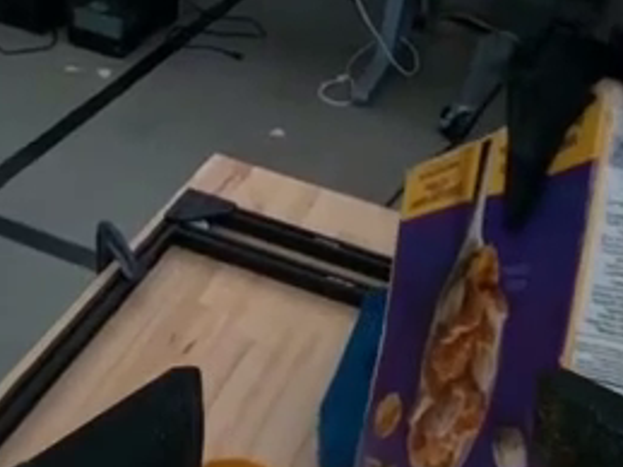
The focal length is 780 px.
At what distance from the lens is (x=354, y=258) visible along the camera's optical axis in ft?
2.783

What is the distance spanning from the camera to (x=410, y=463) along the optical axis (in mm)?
402

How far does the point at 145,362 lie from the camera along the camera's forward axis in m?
0.712

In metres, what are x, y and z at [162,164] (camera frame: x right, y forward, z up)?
(-0.482, 2.535, 0.219)

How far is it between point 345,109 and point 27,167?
3.840 feet

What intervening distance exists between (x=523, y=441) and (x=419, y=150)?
99.93 inches

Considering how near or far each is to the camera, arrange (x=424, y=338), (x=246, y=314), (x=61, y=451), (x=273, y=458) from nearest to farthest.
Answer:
(x=61, y=451)
(x=424, y=338)
(x=273, y=458)
(x=246, y=314)

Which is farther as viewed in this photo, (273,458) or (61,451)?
(273,458)

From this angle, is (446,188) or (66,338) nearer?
(446,188)

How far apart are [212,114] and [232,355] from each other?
217.6cm

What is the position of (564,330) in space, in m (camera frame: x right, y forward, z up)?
(0.101, 0.311, -0.039)

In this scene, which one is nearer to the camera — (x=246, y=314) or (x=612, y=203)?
(x=612, y=203)

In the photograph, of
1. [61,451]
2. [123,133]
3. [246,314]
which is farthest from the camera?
[123,133]

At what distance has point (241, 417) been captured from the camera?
0.676 meters

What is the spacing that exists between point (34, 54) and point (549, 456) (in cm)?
319.9

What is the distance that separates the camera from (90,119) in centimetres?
269.5

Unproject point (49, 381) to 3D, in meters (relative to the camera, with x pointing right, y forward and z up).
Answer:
(-0.230, 0.676, -0.130)

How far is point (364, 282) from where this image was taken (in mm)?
828

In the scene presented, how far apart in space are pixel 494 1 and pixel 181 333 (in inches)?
19.85

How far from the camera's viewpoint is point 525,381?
32.7cm

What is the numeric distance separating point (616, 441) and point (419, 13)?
356.9cm

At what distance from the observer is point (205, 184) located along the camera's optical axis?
3.073ft

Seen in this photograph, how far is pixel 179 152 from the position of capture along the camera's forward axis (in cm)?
259.8
